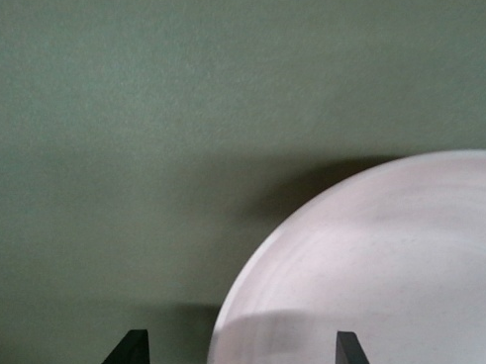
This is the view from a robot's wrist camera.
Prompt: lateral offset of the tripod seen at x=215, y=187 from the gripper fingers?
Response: I can't find the tripod in this picture.

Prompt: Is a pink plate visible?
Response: yes

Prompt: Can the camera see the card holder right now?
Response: no

